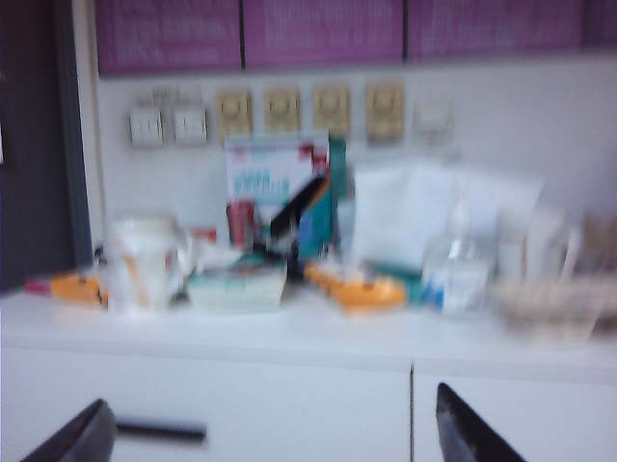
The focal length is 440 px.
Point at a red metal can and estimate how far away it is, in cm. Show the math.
Pixel: (241, 211)
Endpoints: (229, 226), (257, 222)
Span in pixels = sqrt((257 - 229)^2 + (226 - 222)^2) = 28 px
Physical span: about 5.6 cm
Depth = focal length * physical span / span in pixels = 440 * 5.6 / 28 = 88.0 cm
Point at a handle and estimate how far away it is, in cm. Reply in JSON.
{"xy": [191, 433], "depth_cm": 48.1}
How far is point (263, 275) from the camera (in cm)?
57.9
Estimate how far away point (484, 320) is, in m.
0.506
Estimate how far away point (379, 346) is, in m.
0.445
